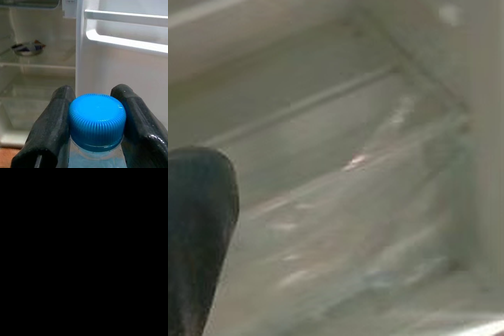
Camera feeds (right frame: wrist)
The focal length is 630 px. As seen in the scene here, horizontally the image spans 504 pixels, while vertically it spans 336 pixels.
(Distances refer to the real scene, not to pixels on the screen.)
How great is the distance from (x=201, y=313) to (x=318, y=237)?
50.7cm

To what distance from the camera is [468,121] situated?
55.7 centimetres

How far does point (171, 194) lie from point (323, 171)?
48.5cm

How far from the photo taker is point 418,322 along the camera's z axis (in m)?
0.677

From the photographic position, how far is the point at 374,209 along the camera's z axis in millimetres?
602

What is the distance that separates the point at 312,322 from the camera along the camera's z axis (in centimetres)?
66.7

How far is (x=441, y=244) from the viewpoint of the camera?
68.3 cm

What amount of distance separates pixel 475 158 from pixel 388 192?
0.288 feet

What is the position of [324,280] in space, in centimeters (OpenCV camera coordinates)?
(-1.0, 11.3, 63.7)

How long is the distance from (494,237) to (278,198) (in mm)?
224

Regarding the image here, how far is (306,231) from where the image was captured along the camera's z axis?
58.5 centimetres

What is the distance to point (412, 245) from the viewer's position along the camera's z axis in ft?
2.166

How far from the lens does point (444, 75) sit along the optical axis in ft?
1.863

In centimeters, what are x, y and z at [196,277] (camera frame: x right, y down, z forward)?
(-1.8, 1.4, 8.5)

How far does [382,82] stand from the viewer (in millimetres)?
657

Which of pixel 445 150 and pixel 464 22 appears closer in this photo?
pixel 464 22

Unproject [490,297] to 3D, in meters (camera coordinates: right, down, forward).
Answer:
(0.168, 0.142, 0.676)

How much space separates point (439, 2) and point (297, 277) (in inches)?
11.49

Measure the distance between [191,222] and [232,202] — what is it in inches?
0.81
